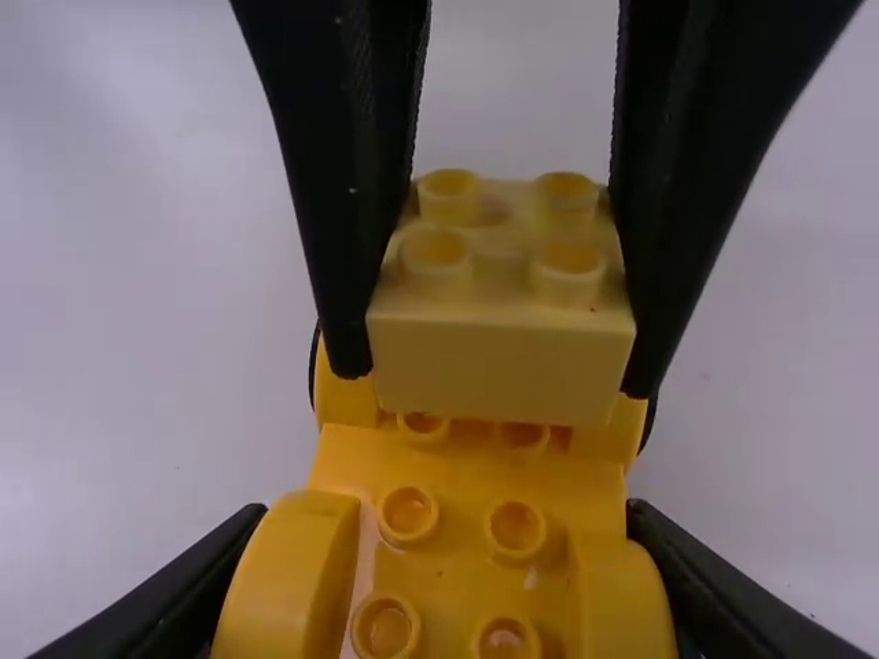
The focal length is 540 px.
How far to the side of the end effector does the rounded fenders at 295,582 lie? A rough figure will do.
Left: 19 millimetres.
How far away from the viewer does the rounded fenders at 295,582 sit? A rough figure will do.
Roughly 68 millimetres.
